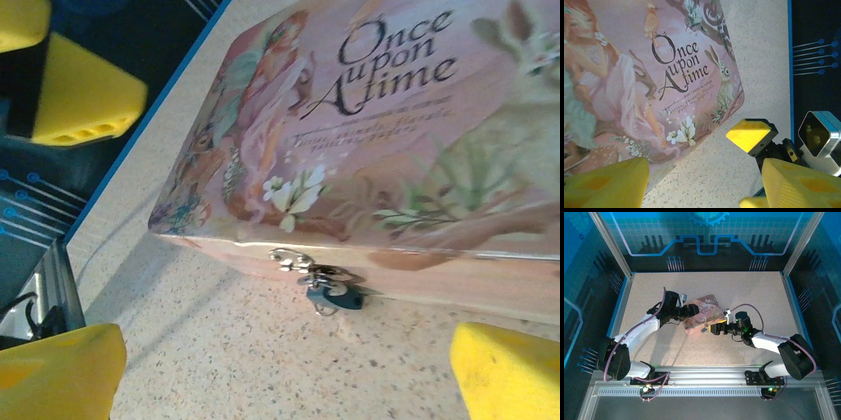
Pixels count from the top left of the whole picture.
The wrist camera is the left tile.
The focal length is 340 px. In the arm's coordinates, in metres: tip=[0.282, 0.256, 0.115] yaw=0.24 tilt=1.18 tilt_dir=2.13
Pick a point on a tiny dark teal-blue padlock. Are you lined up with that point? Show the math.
Tiny dark teal-blue padlock: at (336, 300)
Going straight down, the gripper lands at: (420, 388)
Offset right in the picture ≈ -0.027 m
Offset up in the picture ≈ 0.044 m
Picture right, in the arm's axes = (cos(yaw), sin(yaw)) = (cos(0.24), sin(0.24)) = (0.971, 0.238)
Picture up, in the arm's axes = (-sin(yaw), cos(yaw)) = (-0.238, 0.971)
Move = offset right × picture right + offset up × picture up = -0.027 × (0.971, 0.238) + 0.044 × (-0.238, 0.971) = (-0.037, 0.036) m
Target = tip + move = (0.282, 0.256) + (-0.037, 0.036) = (0.245, 0.292) m
Length of the move = √((-0.037)² + 0.036²) = 0.052 m
Lined up (within 0.02 m)? 0.052 ≥ 0.02, so no
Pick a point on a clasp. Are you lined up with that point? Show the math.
Clasp: at (293, 260)
Going straight down, the gripper lands at: (420, 388)
Offset right in the picture ≈ -0.021 m
Offset up in the picture ≈ 0.046 m
Picture right, in the arm's axes = (cos(yaw), sin(yaw)) = (cos(0.24), sin(0.24)) = (0.971, 0.238)
Picture up, in the arm's axes = (-sin(yaw), cos(yaw)) = (-0.238, 0.971)
Move = offset right × picture right + offset up × picture up = -0.021 × (0.971, 0.238) + 0.046 × (-0.238, 0.971) = (-0.031, 0.040) m
Target = tip + move = (0.282, 0.256) + (-0.031, 0.040) = (0.251, 0.296) m
Length of the move = √((-0.031)² + 0.040²) = 0.051 m
Lined up (within 0.02 m)? 0.051 ≥ 0.02, so no
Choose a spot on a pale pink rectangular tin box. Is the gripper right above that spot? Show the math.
Pale pink rectangular tin box: at (350, 131)
Going straight down, the gripper lands at: (420, 388)
Offset right in the picture ≈ 0.020 m, after correcting for the viewing angle (in raw pixels, the point is left of the landing spot)
Offset up in the picture ≈ 0.088 m
Picture right, in the arm's axes = (cos(yaw), sin(yaw)) = (cos(0.24), sin(0.24)) = (0.971, 0.238)
Picture up, in the arm's axes = (-sin(yaw), cos(yaw)) = (-0.238, 0.971)
Move = offset right × picture right + offset up × picture up = 0.020 × (0.971, 0.238) + 0.088 × (-0.238, 0.971) = (-0.002, 0.090) m
Target = tip + move = (0.282, 0.256) + (-0.002, 0.090) = (0.280, 0.346) m
Length of the move = √((-0.002)² + 0.090²) = 0.090 m
Lined up (within 0.02 m)? 0.090 ≥ 0.02, so no
